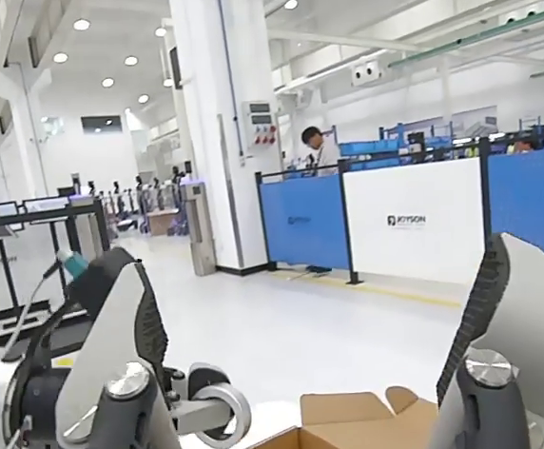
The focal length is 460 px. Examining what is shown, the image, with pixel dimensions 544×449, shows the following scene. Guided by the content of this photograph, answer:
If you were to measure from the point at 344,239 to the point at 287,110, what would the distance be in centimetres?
265.1

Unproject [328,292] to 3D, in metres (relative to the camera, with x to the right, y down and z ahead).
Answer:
(0.410, 0.601, 3.891)

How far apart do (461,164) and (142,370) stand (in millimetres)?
3297

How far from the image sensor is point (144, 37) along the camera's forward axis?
5.762 m

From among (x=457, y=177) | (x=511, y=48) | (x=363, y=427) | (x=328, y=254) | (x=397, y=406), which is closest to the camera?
(x=363, y=427)

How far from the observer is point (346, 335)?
2.890m

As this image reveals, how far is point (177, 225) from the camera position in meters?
5.737

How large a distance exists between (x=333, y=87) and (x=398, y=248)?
10.144 ft

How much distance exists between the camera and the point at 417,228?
3.477 meters

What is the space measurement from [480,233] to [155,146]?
12.914ft

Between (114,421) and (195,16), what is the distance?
3.903 meters

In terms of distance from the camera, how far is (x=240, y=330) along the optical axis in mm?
3291

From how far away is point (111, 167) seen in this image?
5.750 metres

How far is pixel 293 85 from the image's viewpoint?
5.975 metres

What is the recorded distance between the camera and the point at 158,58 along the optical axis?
19.216ft

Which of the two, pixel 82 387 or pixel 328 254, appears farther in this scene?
pixel 328 254

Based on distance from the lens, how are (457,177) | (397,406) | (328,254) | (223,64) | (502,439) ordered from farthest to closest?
(328,254), (223,64), (457,177), (397,406), (502,439)

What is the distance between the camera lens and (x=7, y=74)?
229.87 inches

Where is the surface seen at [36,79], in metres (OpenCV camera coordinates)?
(-2.790, -1.662, 5.745)

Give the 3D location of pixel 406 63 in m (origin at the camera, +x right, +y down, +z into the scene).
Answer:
(1.575, -1.976, 5.690)

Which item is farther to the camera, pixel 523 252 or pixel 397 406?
pixel 397 406

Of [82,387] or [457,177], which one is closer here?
[82,387]

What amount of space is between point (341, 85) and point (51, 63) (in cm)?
342.5
